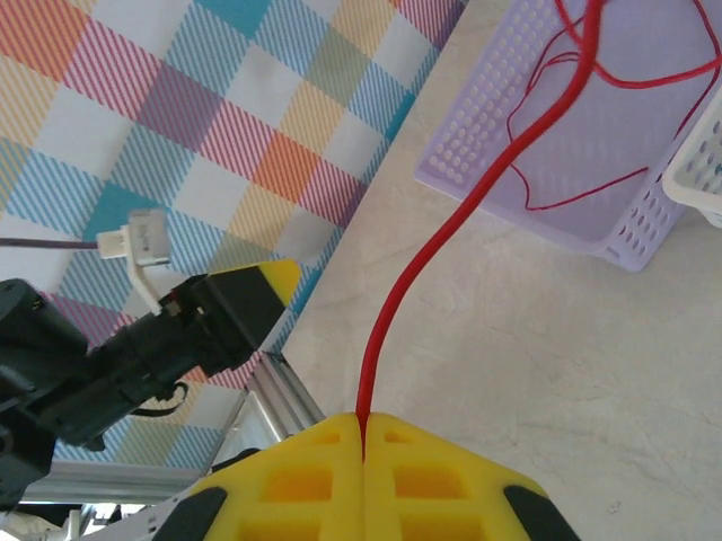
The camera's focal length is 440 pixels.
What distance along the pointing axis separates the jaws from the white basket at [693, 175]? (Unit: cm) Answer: 23.5 cm
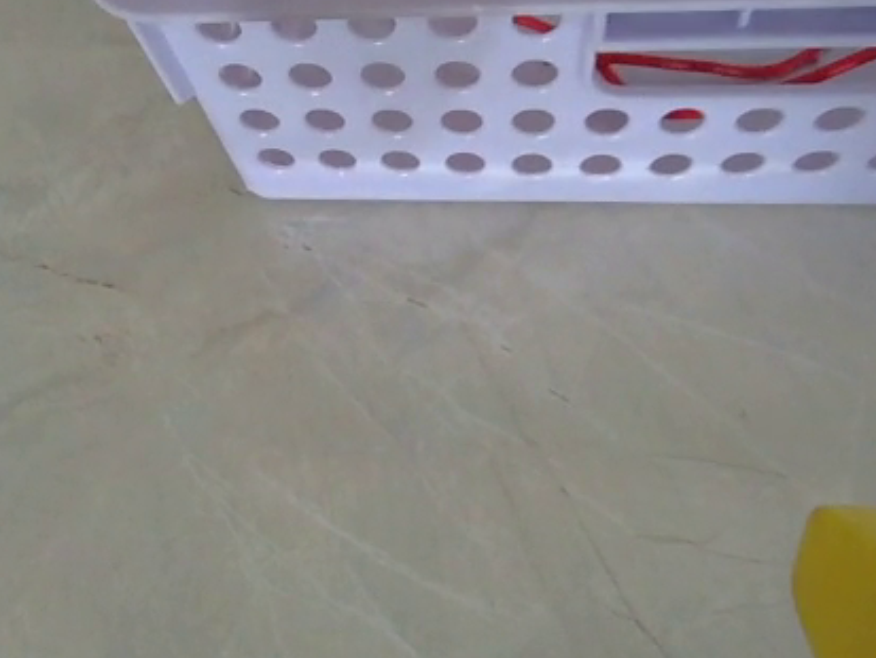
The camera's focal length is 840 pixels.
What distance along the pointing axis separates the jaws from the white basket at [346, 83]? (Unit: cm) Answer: 9.9 cm
